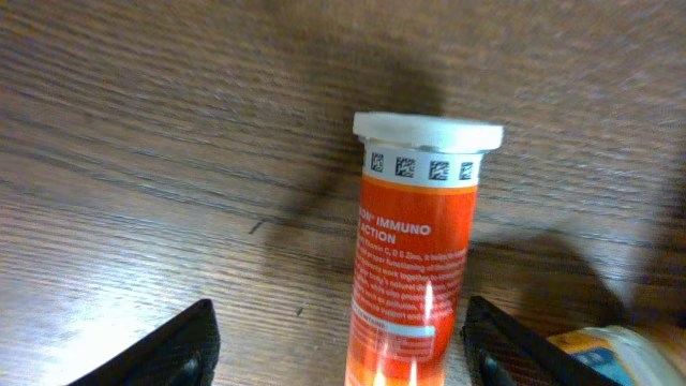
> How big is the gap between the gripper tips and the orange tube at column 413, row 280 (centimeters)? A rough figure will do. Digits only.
3
